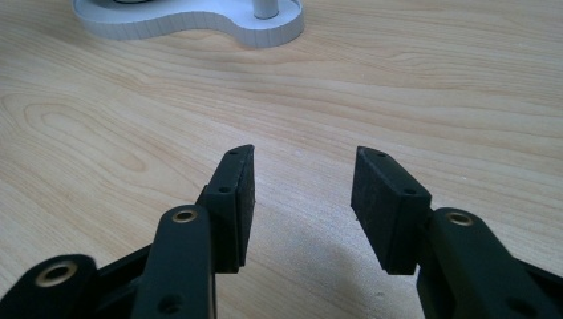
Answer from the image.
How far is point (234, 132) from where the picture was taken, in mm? 172
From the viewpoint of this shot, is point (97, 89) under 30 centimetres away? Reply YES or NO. YES
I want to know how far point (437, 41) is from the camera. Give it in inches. 8
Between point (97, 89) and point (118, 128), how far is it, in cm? 5
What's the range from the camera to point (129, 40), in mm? 252
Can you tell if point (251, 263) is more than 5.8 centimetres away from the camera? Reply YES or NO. YES
